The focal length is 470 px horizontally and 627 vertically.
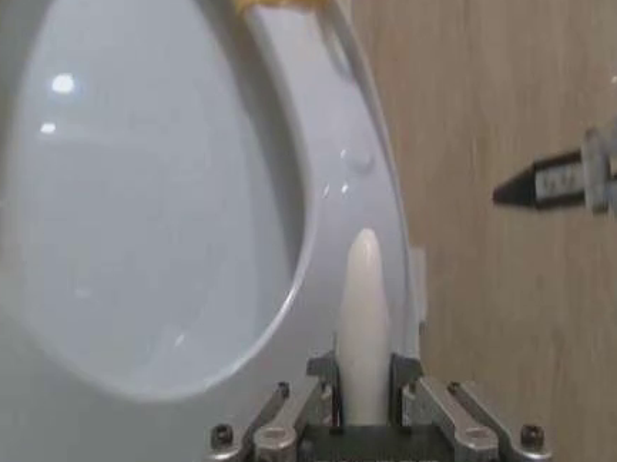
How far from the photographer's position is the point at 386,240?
35.6 cm

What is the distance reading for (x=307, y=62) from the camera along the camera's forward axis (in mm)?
372

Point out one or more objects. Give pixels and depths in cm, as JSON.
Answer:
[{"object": "brush", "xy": [364, 308], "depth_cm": 18.7}, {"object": "raised seat", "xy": [56, 421], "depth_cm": 22.6}]

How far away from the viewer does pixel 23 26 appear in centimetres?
30.5

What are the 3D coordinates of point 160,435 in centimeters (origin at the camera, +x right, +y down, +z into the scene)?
(-7.9, 8.2, 25.3)

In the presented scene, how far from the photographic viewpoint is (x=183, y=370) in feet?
1.028

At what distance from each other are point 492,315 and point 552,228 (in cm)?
12.0

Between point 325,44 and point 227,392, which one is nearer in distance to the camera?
point 227,392

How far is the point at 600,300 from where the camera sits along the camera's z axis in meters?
0.504

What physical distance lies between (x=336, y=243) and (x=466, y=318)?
1.284ft

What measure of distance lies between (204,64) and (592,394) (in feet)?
1.616

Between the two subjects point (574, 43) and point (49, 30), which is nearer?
point (49, 30)

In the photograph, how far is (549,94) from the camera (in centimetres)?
56.0

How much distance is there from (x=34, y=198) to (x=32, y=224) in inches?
0.49

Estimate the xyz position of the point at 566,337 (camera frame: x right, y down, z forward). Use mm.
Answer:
(309, 96, 535)

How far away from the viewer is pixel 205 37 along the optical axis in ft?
1.272

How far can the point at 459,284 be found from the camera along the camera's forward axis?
662 mm

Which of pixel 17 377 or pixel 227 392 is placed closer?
pixel 17 377
